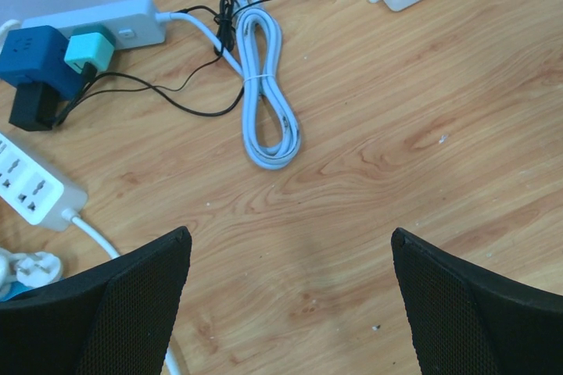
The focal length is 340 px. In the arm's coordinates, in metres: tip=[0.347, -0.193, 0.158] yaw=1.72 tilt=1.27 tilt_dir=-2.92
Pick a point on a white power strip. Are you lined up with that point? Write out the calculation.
White power strip: pixel (39, 191)
Where the gripper would land, going straight down: (329, 278)
Error right in the picture ~ -0.286 m
Error up in the picture ~ 0.083 m
Picture right, in the arm's axes = (cos(yaw), sin(yaw)) = (cos(1.72), sin(1.72)) = (-0.149, 0.989)
Picture up, in the arm's axes = (-sin(yaw), cos(yaw)) = (-0.989, -0.149)
Move = error right * picture right + error up * picture up = -0.286 * (-0.149, 0.989) + 0.083 * (-0.989, -0.149) = (-0.039, -0.295) m
New position = tip + move = (0.347, -0.193) + (-0.039, -0.295) = (0.308, -0.488) m
Distance to move = sqrt((-0.039)**2 + (-0.295)**2) = 0.298 m
Lined up (within 0.02 m)? 0.298 >= 0.02, so no
